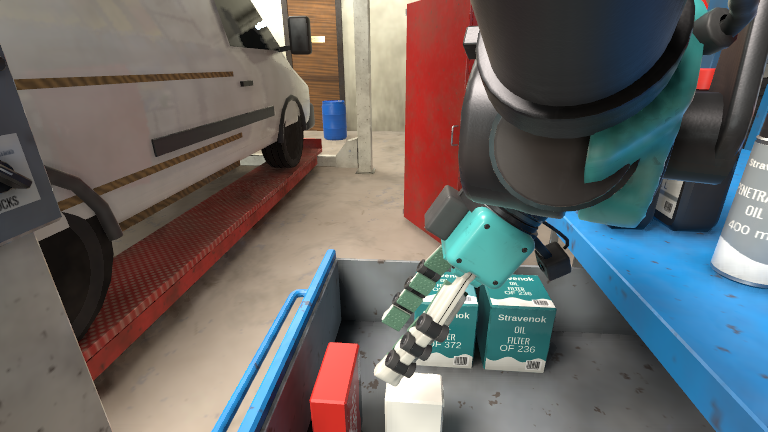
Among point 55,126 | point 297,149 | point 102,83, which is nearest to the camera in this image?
point 55,126

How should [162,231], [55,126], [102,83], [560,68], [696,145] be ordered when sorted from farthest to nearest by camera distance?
1. [162,231]
2. [102,83]
3. [55,126]
4. [696,145]
5. [560,68]

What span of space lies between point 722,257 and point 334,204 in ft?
10.129

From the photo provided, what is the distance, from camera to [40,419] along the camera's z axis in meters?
0.536

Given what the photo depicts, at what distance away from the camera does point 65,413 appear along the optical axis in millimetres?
575

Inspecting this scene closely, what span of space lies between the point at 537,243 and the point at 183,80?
2.083m

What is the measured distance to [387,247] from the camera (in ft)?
8.481

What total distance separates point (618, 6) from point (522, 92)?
0.043 m

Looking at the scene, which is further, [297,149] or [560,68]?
[297,149]

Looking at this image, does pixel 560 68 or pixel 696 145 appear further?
pixel 696 145

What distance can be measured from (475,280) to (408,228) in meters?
2.594

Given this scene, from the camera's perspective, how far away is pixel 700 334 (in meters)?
0.333

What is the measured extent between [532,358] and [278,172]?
10.900 feet

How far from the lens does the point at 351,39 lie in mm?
6552

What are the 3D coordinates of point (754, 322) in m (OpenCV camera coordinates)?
(0.346, 0.100, 0.348)

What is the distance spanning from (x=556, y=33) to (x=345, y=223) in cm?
291.8

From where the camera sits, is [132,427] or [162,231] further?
[162,231]

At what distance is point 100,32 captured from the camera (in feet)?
4.718

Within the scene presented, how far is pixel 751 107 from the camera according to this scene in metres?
0.142

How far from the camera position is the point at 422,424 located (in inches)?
15.27

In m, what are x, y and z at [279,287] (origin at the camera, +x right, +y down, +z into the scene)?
(-0.597, 0.408, 2.127)

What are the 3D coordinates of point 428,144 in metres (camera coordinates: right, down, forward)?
(0.301, -0.483, 2.516)

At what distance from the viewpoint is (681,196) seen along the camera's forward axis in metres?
0.511
